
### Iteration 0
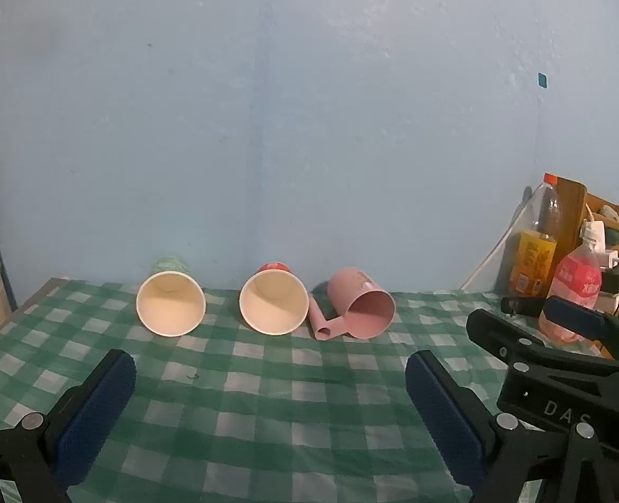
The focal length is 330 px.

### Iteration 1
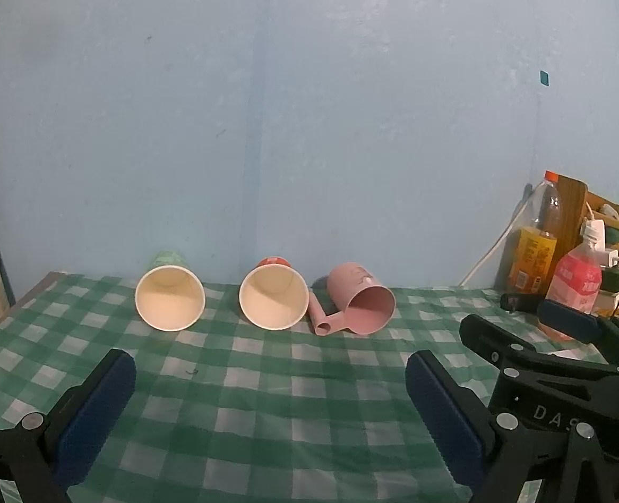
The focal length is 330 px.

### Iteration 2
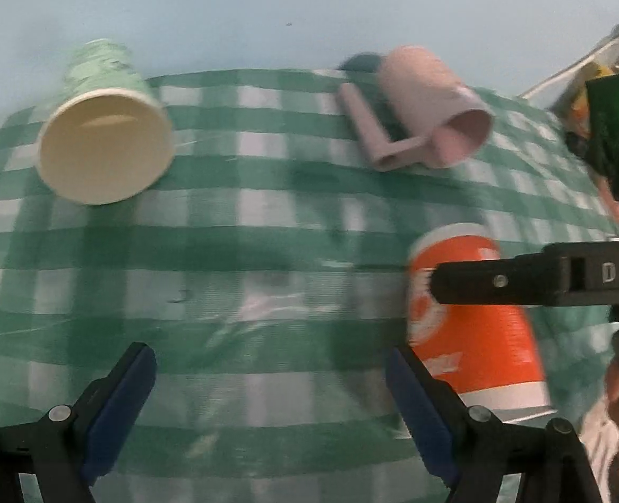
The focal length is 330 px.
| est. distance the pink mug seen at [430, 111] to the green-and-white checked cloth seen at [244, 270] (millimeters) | 176 |
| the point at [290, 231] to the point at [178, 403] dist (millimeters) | 124 |
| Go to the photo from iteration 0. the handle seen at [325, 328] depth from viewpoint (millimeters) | 420 |
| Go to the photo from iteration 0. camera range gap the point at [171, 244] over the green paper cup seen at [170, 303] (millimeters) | 79 |
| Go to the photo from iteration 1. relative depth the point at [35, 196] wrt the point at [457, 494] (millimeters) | 206 |
